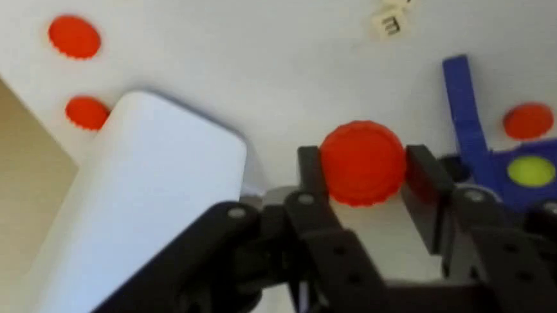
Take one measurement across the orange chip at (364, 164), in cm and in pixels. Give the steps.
Actual size ≈ 2.9 cm
Endpoints: (354, 121), (375, 204)
Size in the image = sqrt((375 - 354)^2 + (204 - 121)^2) = 86 px
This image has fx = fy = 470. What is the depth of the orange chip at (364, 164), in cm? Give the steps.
Distance from the camera = focal length * actual size / size in the image = 470 * 2.9 / 86 = 15.8 cm
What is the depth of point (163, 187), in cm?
30.2
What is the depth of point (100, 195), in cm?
28.2
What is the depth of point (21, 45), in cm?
32.4
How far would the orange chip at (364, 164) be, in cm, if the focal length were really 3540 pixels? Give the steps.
Distance from the camera = focal length * actual size / size in the image = 3540 * 2.9 / 86 = 119.4 cm
